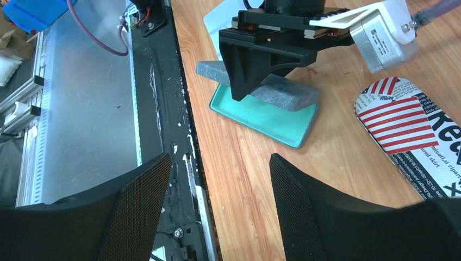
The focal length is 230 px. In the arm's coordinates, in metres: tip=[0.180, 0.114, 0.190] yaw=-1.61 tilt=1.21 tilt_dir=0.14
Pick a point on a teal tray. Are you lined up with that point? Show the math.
Teal tray: pixel (285, 125)
Where the gripper would land if lowered straight down: (285, 181)
Error right in the picture ≈ 0.007 m
Error up in the picture ≈ 0.073 m
Picture right, in the arm's axes = (cos(yaw), sin(yaw)) = (cos(-1.61), sin(-1.61)) = (-0.039, -0.999)
Picture up, in the arm's axes = (-sin(yaw), cos(yaw)) = (0.999, -0.039)
Move = error right · picture right + error up · picture up = 0.007 · (-0.039, -0.999) + 0.073 · (0.999, -0.039) = (0.073, -0.010) m
Target = tip + move = (0.180, 0.114) + (0.073, -0.010) = (0.253, 0.104) m
Distance to move = √(0.073² + (-0.010)²) = 0.074 m
Lined up (within 0.02 m)? 0.074 ≥ 0.02, so no
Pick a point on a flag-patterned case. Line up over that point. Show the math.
Flag-patterned case: pixel (415, 132)
Where the gripper would land if lowered straight down: (285, 181)
Error right in the picture ≈ 0.138 m
Error up in the picture ≈ 0.036 m
Picture right, in the arm's axes = (cos(yaw), sin(yaw)) = (cos(-1.61), sin(-1.61)) = (-0.039, -0.999)
Picture up, in the arm's axes = (-sin(yaw), cos(yaw)) = (0.999, -0.039)
Move = error right · picture right + error up · picture up = 0.138 · (-0.039, -0.999) + 0.036 · (0.999, -0.039) = (0.031, -0.139) m
Target = tip + move = (0.180, 0.114) + (0.031, -0.139) = (0.211, -0.025) m
Distance to move = √(0.031² + (-0.139)²) = 0.142 m
Lined up already (within 0.02 m)? 0.142 ≥ 0.02, so no
